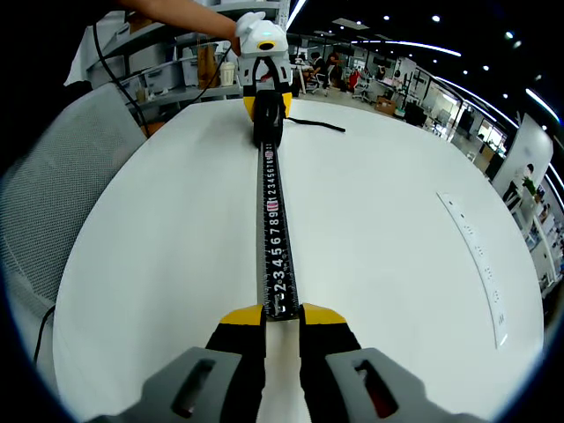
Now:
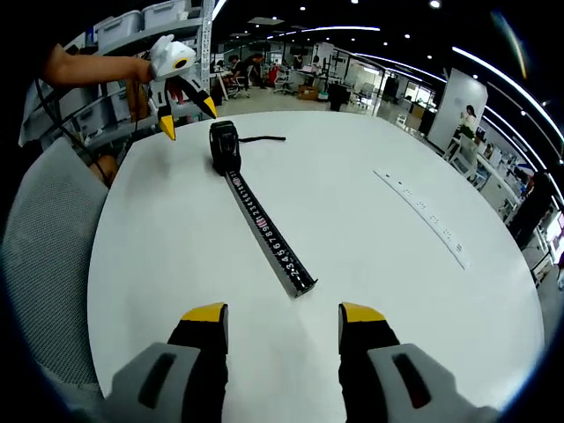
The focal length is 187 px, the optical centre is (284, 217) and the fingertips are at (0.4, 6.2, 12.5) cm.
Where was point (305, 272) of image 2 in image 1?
[293, 291]
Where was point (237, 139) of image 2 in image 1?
[285, 111]
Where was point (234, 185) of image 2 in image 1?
[264, 157]
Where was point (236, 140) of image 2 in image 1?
[281, 109]
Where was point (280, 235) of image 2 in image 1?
[286, 229]
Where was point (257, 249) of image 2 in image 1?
[252, 237]
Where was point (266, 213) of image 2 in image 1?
[283, 196]
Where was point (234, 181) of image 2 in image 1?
[266, 154]
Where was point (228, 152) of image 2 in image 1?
[268, 119]
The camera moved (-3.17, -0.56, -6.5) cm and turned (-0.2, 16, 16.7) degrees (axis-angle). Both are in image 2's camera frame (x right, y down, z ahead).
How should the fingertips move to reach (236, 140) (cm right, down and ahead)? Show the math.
Same point in image 1: (281, 109)
Lens distortion: noticeable, but triangulation still works here
Without the rotation = (281, 109) rotated by (0.2, -16, -16.7) degrees = (194, 114)
Shift in x = 194 − 236 = -42 px
Pixels from centre = 194 − 284 = -90 px
Depth = (focal length × move right − pixels from centre × move ahead) ÷ shift = (187 × (-3.17) − (-90) × (-6.5)) ÷ (-42) = (-592.79 − 585) ÷ (-42) = -1177.79 ÷ (-42) = 28.0 cm
Right of the camera ≈ -7.9 cm
Down from the camera ≈ -12.7 cm
Offset = (right, down, depth) − fingertips = (-7.9, -12.7, 28.0) − (0.4, 6.2, 12.5) = (-8.3, -18.9, 15.5) cm
Between the fingers? no
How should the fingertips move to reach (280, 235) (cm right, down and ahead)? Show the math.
Same point in image 1: (286, 229)
Lens distortion: small
Without the rotation = (286, 229) rotated by (0.2, -16, -16.7) degrees = (237, 235)
Shift in x = 237 − 280 = -43 px
Pixels from centre = 237 − 284 = -47 px
Depth = (focal length × move right − pixels from centre × move ahead) ÷ shift = (187 × (-3.17) − (-47) × (-6.5)) ÷ (-43) = (-592.79 − 305.5) ÷ (-43) = -898.29 ÷ (-43) = 20.9 cm
Right of the camera = (x − centre x) × depth ÷ focal length = (280 − 284) × 20.9 ÷ 187 = -0.4 cm
Down from the camera = (y − centre y) × depth ÷ focal length = (235 − 217) × 20.9 ÷ 187 = 2.0 cm
Offset = (right, down, depth) − fingertips = (-0.4, 2.0, 20.9) − (0.4, 6.2, 12.5) = (-0.8, -4.2, 8.4) cm
Between the fingers? no
